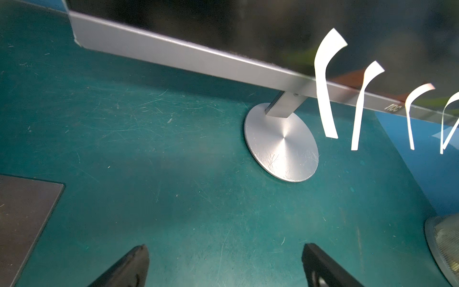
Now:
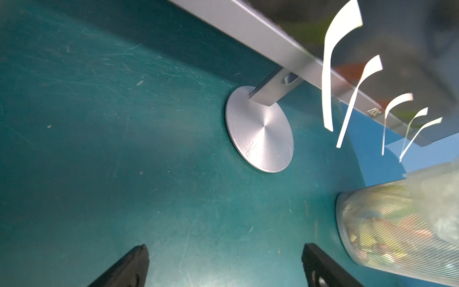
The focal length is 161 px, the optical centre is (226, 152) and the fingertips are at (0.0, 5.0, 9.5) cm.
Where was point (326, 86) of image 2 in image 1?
[323, 98]
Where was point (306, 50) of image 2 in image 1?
[301, 74]
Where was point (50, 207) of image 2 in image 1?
[112, 230]
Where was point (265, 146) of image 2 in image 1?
[287, 156]
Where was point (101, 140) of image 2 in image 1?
[145, 172]
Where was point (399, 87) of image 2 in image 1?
[412, 81]
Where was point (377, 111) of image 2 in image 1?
[396, 106]
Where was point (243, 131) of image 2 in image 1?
[263, 146]
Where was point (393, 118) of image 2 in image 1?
[420, 109]
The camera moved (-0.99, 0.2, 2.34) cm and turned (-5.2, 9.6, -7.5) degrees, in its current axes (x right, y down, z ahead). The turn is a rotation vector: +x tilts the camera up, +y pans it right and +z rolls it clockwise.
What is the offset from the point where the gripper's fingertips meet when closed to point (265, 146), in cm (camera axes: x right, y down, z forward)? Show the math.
Same point in image 1: (287, 156)
Lens distortion: small
With the camera's turn undone = (287, 156) rotated by (5.2, -9.6, 7.5) degrees = (258, 147)
Disparity in x = 258 - 265 = -7 px, too small to triangulate
Estimated depth ≈ 33.6 cm
Right of the camera = (x - centre x) · depth / focal length = (265 - 226) · 33.6 / 161 = 8.1 cm
Down from the camera = (y - centre y) · depth / focal length = (146 - 152) · 33.6 / 161 = -1.3 cm
From the fingertips = (right, down, depth) - fingertips = (8.1, -1.3, 33.6) - (0.0, 5.0, 9.5) = (8.1, -6.3, 24.1) cm
Between the fingers? no
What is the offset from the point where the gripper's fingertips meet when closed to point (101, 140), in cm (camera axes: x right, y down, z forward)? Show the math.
Same point in image 1: (145, 172)
Lens distortion: small
With the camera's turn undone = (145, 172) rotated by (5.2, -9.6, 7.5) degrees = (107, 145)
Disparity in x = 107 - 101 = 6 px, too small to triangulate
Estimated depth ≈ 19.9 cm
Right of the camera = (x - centre x) · depth / focal length = (101 - 226) · 19.9 / 161 = -15.5 cm
Down from the camera = (y - centre y) · depth / focal length = (140 - 152) · 19.9 / 161 = -1.5 cm
From the fingertips = (right, down, depth) - fingertips = (-15.5, -1.5, 19.9) - (0.0, 5.0, 9.5) = (-15.5, -6.5, 10.4) cm
Between the fingers? no
